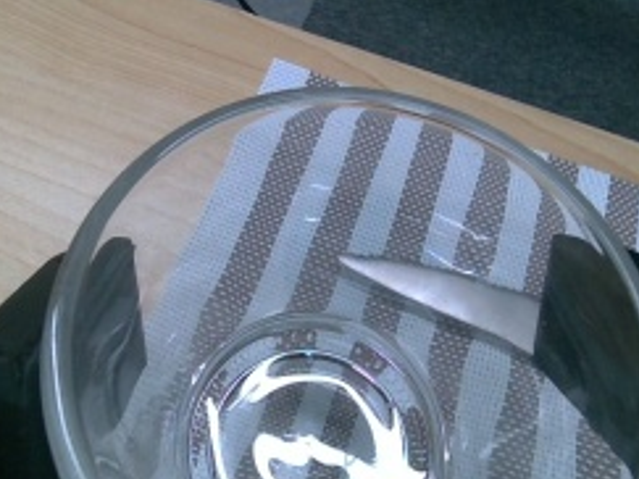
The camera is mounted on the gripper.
Tell me how far into the scene point (490, 59) sits, measured from the camera. (Unit: centimetres) Number only.

110.1

how far away is point (122, 30) from the camera in this shot
(Unit: centimetres) Number only.

20.9

please estimate depth for point (1, 419)
(Unit: centimetres) Number only.

6.3

When you look at this photo, can you tell me which of the two, point (93, 111) or point (453, 1), is positioned farther away from the camera that took it?

point (453, 1)

I'm wondering how far point (93, 111) is from point (453, 1). (Unit: centimetres) Number only.

110.7

